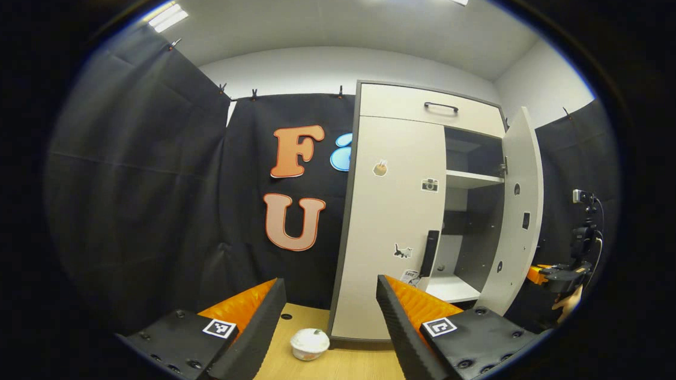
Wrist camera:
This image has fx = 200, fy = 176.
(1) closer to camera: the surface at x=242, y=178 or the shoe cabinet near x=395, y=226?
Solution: shoe cabinet near x=395, y=226
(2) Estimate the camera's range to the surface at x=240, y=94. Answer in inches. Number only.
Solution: 46.5
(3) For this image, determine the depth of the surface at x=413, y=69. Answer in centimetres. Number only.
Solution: 120.9
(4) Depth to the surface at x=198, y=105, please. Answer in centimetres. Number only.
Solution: 71.6
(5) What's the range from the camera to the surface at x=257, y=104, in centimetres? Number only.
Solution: 109.2
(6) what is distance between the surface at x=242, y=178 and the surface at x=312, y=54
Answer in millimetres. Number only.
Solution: 1268
